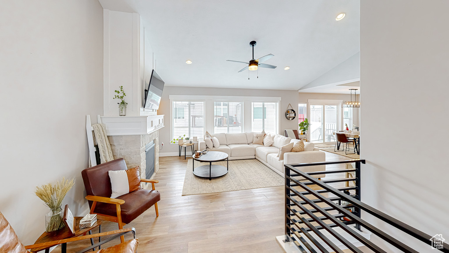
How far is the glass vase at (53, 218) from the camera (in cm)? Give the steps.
Opposite edges: (51, 209), (51, 231)
Actual size ≈ 19.4 cm
Size in pixels = 231 - 209 = 22 px
Focal length ≈ 170 px
Distance = focal length * actual size / size in pixels = 170 * 19.4 / 22 = 149.9 cm
